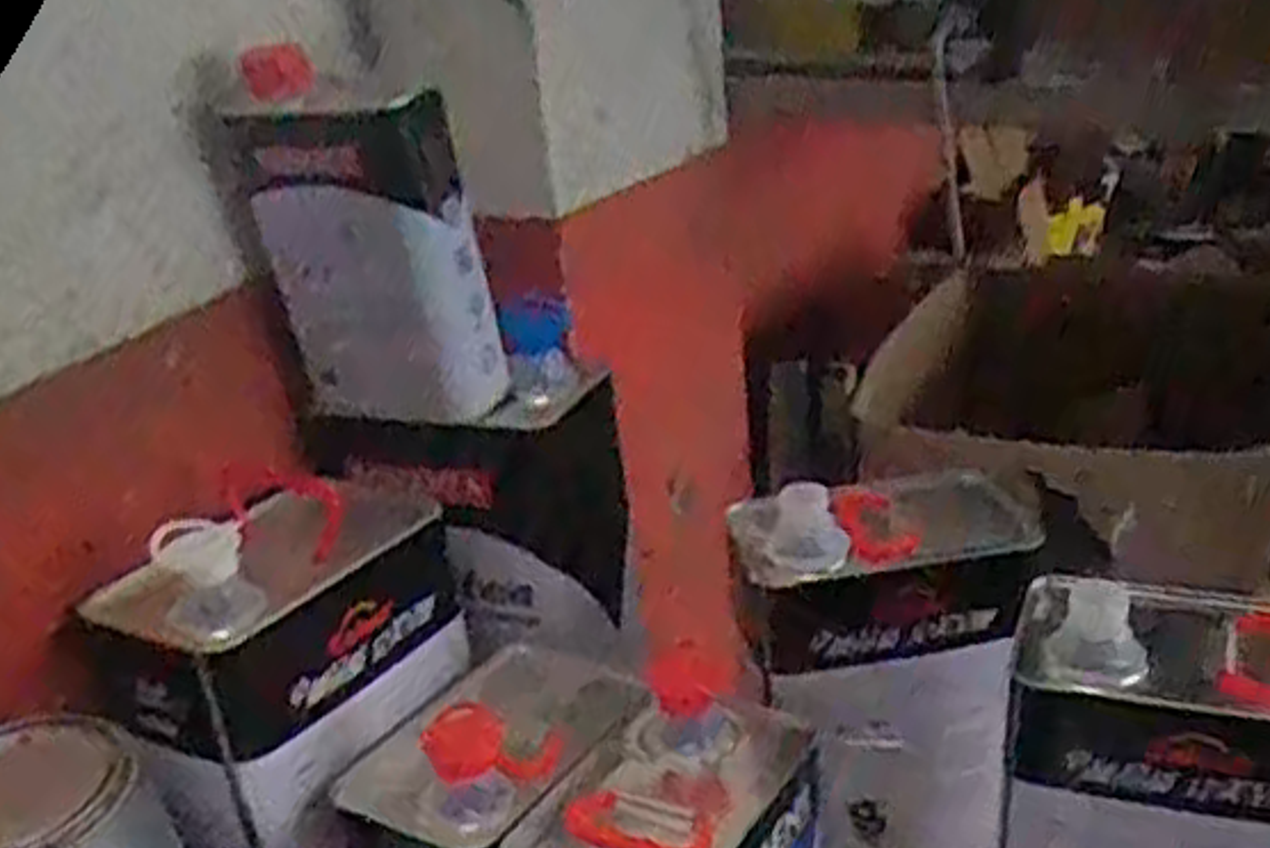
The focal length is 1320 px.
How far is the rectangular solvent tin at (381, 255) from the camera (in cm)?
73.9
